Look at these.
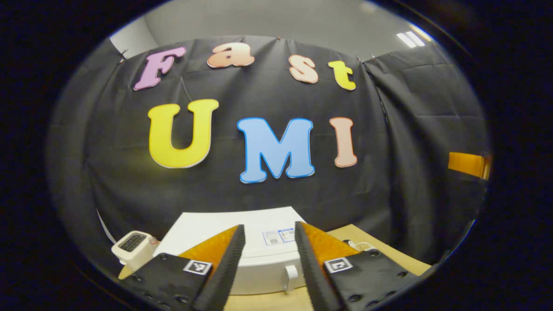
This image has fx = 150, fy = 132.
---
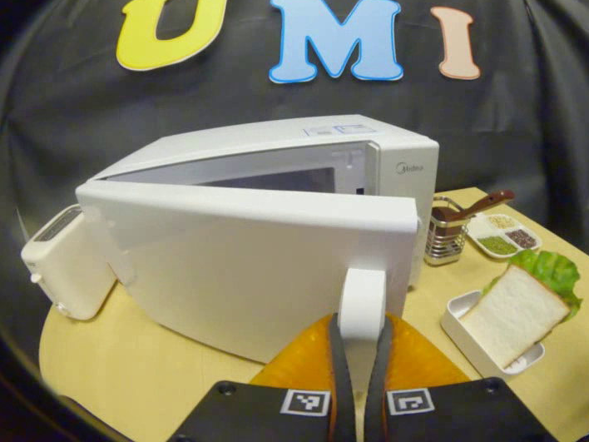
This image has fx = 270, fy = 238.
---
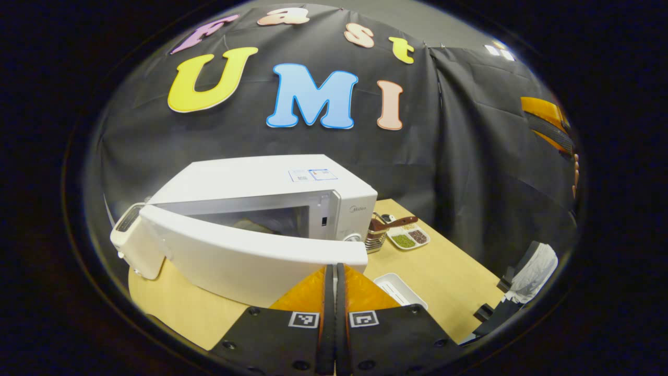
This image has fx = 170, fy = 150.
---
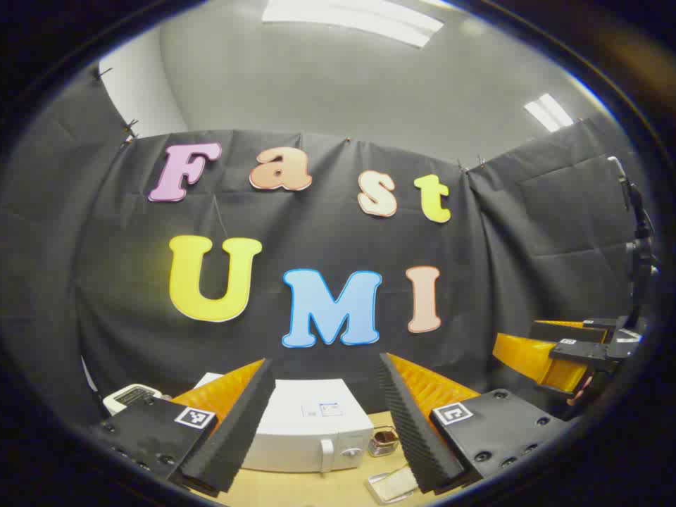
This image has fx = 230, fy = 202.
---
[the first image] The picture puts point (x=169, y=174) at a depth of five hundred seven millimetres.
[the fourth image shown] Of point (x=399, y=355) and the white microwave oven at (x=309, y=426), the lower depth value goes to the white microwave oven at (x=309, y=426).
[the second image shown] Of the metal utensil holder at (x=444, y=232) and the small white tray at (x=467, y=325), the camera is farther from the metal utensil holder.
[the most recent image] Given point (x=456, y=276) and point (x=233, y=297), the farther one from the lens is point (x=456, y=276).
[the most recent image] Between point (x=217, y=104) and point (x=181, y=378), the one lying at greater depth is point (x=217, y=104).
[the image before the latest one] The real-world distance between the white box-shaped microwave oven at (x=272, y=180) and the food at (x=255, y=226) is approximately two hundred ten millimetres.
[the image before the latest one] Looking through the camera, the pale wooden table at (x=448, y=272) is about three hundred ninety-one millimetres away.
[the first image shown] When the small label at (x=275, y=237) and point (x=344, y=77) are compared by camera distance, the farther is point (x=344, y=77).
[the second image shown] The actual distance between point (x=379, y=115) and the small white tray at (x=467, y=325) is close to six hundred twelve millimetres.
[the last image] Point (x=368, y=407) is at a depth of seven hundred three millimetres.
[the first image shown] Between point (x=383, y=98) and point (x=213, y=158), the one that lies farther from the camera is point (x=383, y=98).
